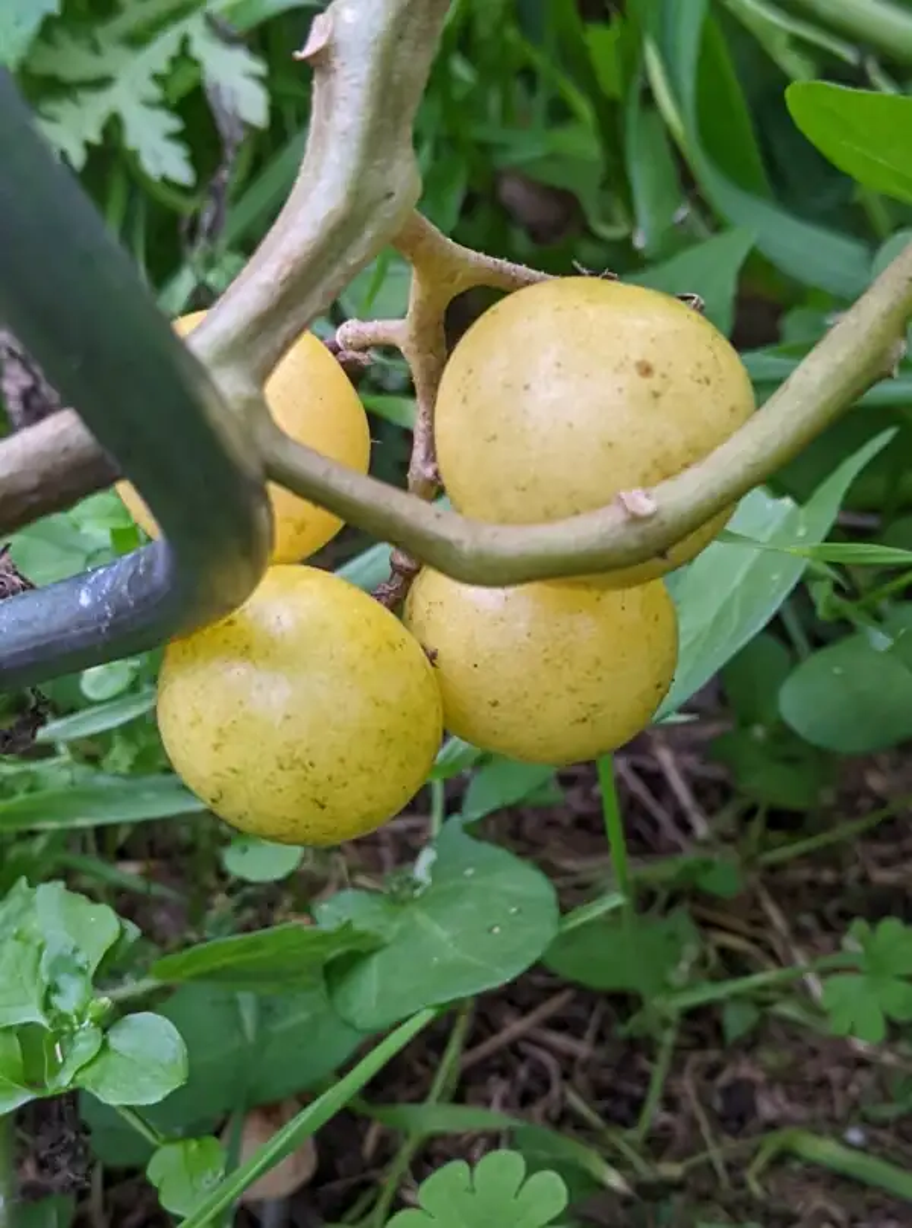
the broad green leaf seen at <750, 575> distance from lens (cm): 28
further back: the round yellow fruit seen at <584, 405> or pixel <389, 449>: pixel <389, 449>
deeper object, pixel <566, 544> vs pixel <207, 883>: pixel <207, 883>
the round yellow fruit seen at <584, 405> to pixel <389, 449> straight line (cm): 21
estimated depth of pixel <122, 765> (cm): 29
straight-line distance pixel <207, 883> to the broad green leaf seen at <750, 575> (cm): 12
